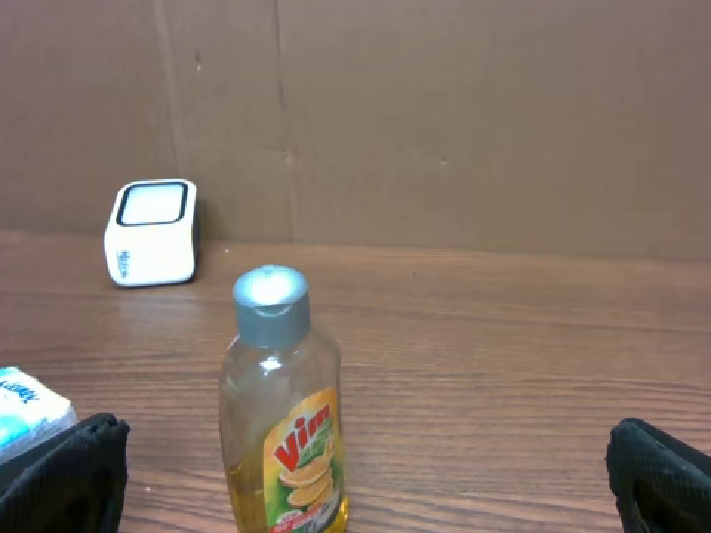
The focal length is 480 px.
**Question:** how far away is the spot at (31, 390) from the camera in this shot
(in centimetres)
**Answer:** 22.4 centimetres.

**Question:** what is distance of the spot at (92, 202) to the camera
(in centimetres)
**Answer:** 67.9 centimetres.

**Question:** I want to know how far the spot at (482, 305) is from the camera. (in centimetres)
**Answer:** 49.2 centimetres.

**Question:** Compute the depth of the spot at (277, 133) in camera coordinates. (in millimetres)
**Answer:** 592 millimetres.

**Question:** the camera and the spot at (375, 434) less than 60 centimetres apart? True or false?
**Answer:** True.

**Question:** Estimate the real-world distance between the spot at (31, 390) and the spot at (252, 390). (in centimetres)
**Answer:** 10.4 centimetres.

